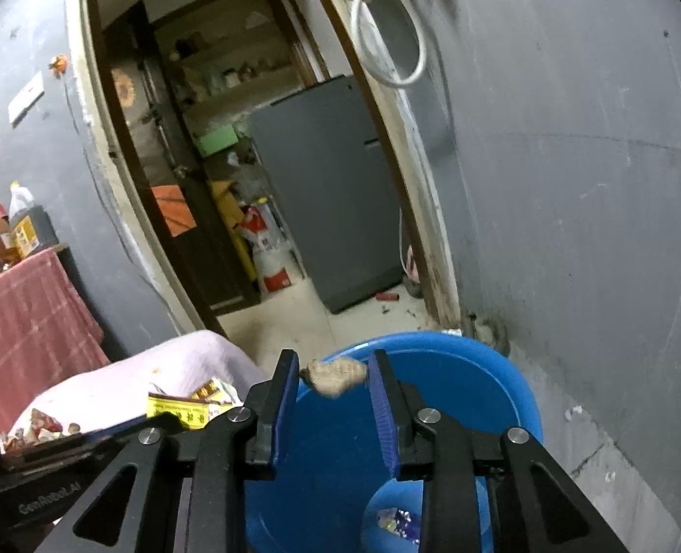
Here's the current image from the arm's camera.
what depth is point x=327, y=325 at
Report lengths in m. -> roughly 1.191 metres
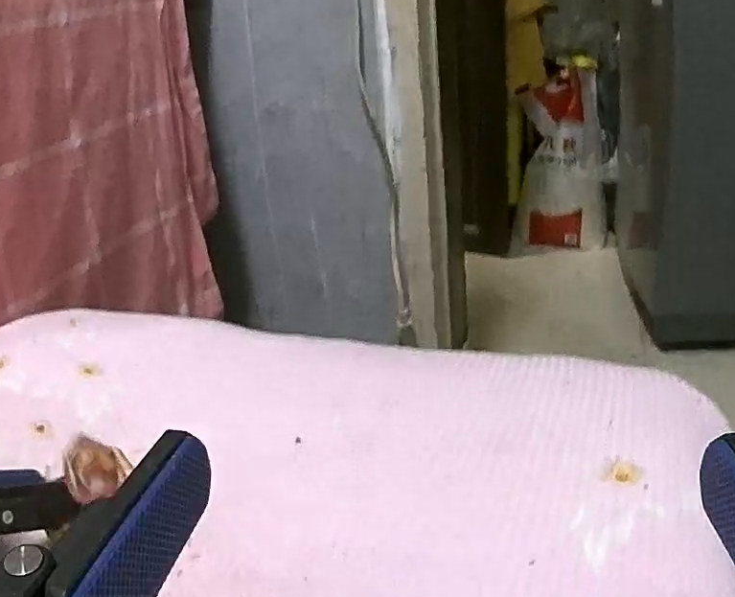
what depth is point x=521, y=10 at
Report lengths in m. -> roughly 1.327 metres
